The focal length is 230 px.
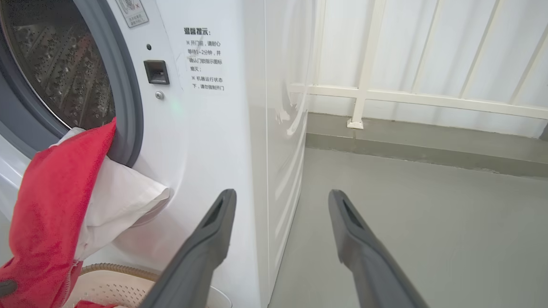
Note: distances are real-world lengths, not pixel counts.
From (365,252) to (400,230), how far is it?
2.360 feet

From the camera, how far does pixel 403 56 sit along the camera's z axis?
1089mm

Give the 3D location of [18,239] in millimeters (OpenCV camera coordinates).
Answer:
(-255, 84, 210)

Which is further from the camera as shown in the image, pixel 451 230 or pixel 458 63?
pixel 458 63

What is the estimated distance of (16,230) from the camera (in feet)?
0.702

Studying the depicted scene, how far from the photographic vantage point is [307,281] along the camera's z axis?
52.8 centimetres

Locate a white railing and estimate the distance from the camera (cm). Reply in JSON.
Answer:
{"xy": [422, 97], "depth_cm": 103.9}

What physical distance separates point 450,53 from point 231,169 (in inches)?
46.91

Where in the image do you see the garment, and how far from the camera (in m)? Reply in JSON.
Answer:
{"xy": [52, 215], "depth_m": 0.230}

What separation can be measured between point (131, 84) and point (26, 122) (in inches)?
11.82

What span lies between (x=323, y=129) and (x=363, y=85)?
26.1 centimetres

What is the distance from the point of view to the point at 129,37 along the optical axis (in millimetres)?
228

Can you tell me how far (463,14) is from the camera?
945 millimetres

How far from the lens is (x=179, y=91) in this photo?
0.782 feet

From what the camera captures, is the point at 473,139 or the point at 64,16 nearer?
the point at 64,16

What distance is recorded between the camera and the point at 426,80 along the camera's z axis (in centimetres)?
107.7

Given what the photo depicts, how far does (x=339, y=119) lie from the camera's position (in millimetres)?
1225

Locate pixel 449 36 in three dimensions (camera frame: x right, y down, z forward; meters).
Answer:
(0.728, -0.490, 0.987)

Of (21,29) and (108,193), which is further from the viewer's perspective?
(21,29)

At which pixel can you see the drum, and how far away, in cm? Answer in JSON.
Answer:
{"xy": [61, 69], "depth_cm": 55.4}
